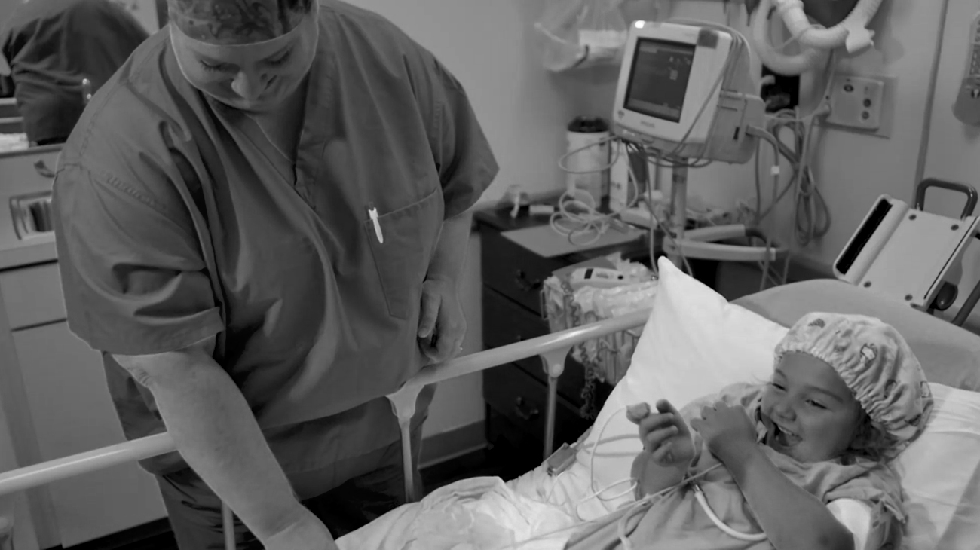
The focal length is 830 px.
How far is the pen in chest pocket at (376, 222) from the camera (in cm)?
105.8
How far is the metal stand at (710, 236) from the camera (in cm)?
201.6
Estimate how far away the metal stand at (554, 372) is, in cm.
146.3
